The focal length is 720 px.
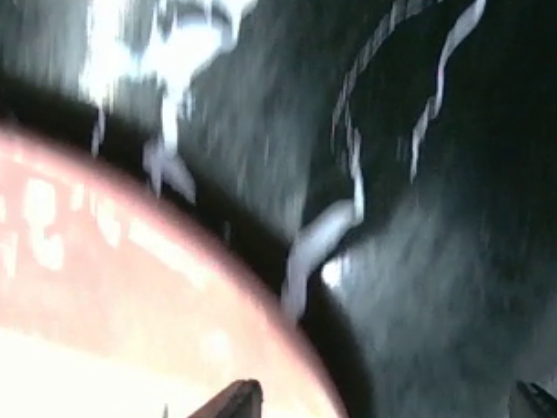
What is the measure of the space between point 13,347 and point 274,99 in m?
0.097

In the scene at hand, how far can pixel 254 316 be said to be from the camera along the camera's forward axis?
0.167 metres

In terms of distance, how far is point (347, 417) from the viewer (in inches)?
7.29

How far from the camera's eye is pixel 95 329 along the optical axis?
182 millimetres

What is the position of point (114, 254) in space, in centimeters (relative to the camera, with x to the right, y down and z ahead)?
(-3.7, 1.1, 16.9)

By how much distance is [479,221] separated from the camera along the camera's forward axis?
0.151m

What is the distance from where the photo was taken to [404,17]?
0.137m

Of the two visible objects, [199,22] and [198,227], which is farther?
[198,227]

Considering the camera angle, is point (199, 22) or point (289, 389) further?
point (289, 389)

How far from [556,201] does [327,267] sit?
53 millimetres

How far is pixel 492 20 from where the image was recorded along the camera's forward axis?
133mm

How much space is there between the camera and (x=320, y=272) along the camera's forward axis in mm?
167

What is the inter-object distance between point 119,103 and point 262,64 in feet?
0.108

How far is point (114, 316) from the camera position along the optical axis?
178 mm

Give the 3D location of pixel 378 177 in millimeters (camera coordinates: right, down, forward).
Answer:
(21, -6, 153)

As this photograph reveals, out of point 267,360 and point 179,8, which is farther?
point 267,360

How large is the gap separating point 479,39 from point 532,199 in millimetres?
35

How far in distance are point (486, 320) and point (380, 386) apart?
0.112ft

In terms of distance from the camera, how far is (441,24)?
136 mm

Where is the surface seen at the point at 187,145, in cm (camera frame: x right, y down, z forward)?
(-1.9, -1.3, 16.1)
